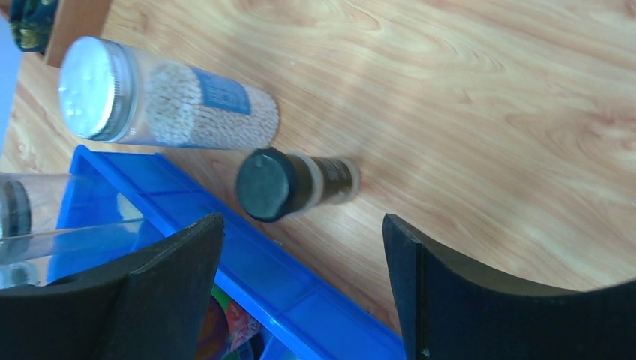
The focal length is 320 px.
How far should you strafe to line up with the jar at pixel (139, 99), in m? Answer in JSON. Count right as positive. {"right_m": -0.091}
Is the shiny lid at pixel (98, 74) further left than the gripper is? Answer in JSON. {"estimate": true}
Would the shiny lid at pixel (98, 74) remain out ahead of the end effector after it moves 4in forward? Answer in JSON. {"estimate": false}
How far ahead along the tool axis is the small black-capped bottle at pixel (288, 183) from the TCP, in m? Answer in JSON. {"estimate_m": 0.026}
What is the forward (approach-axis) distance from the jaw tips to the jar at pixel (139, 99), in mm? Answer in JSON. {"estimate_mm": 66}
